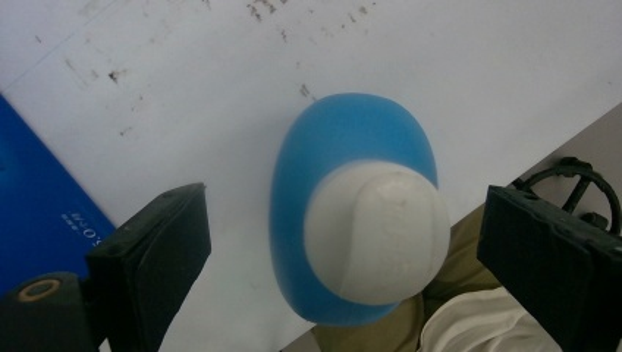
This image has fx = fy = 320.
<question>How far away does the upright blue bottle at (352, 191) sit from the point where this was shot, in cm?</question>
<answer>6.4</answer>
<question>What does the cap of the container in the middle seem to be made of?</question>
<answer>Plastic</answer>
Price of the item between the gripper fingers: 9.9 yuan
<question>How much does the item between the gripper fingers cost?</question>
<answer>9.9 yuan</answer>
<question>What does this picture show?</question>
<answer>A blue bottle with a white cap is seen from above on a scuffed white surface, between two black gripper fingers, with part of a blue object at the left and someone's clothing at the bottom.</answer>
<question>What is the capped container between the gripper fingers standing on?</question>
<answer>It is standing on a white, marked surface.</answer>
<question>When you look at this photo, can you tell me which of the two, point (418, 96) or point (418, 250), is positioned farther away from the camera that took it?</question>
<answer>point (418, 96)</answer>
